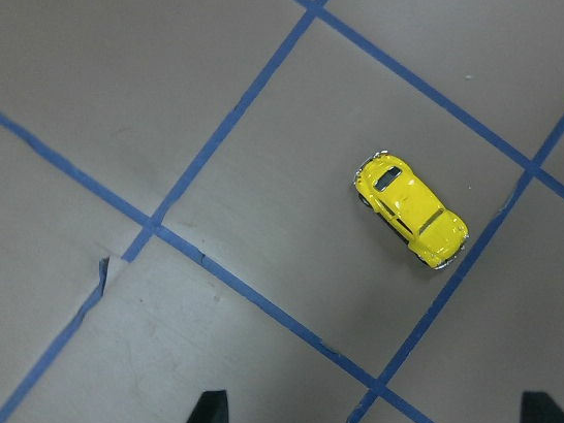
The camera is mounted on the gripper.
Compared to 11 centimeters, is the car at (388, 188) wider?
no
